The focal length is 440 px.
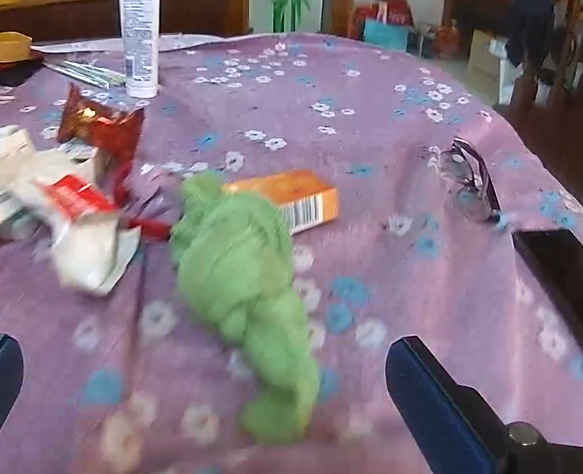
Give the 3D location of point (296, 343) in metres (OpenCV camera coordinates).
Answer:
(0.003, 0.051, 0.208)

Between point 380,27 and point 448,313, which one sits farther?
point 380,27

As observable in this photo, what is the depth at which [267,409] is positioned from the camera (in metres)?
0.197

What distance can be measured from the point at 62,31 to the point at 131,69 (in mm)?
548

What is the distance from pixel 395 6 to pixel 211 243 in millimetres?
4317

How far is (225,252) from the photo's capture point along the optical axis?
219 mm

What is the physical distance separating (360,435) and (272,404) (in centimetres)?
4.6

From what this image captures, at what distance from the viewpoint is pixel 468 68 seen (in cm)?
335.5

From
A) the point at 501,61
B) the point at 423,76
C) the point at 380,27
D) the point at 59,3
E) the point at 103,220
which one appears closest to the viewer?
the point at 103,220

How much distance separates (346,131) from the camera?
0.481m

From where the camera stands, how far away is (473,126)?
0.498 metres

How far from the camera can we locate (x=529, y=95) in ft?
8.887

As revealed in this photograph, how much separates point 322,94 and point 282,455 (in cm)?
48.9

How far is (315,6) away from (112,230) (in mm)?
1019

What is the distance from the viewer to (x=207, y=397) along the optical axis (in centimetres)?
20.7

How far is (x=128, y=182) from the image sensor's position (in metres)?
0.292

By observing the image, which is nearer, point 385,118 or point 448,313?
point 448,313

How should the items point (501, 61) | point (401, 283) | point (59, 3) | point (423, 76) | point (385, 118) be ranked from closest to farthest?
point (401, 283)
point (385, 118)
point (423, 76)
point (59, 3)
point (501, 61)

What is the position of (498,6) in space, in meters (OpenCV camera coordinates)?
(2.371, -2.385, 3.916)

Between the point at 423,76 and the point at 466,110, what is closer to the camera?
the point at 466,110

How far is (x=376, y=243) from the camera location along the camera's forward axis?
1.052 ft

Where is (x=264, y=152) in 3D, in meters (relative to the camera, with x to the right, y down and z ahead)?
(-0.025, -0.080, 0.415)

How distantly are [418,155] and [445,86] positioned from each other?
0.225 metres
